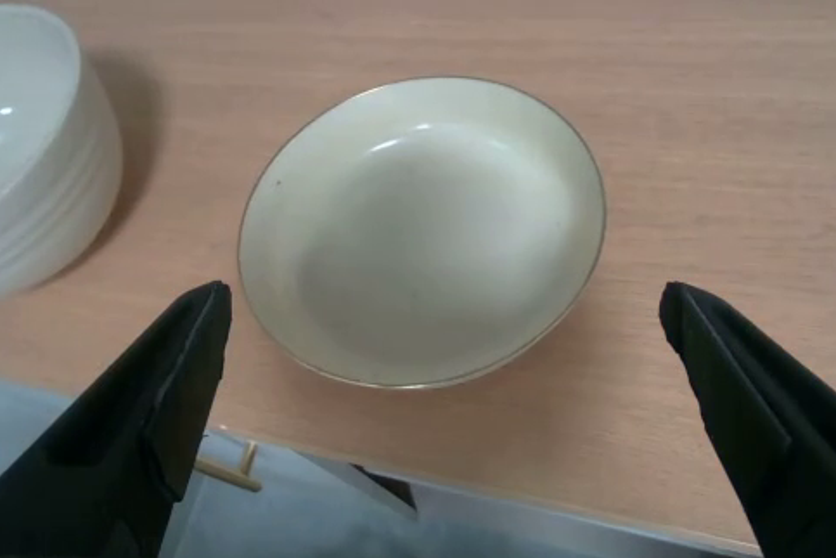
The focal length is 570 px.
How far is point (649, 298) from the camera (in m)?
0.218
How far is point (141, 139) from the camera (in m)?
0.316
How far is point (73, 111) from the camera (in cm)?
22.4
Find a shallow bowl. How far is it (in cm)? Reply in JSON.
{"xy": [419, 226], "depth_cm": 25.3}
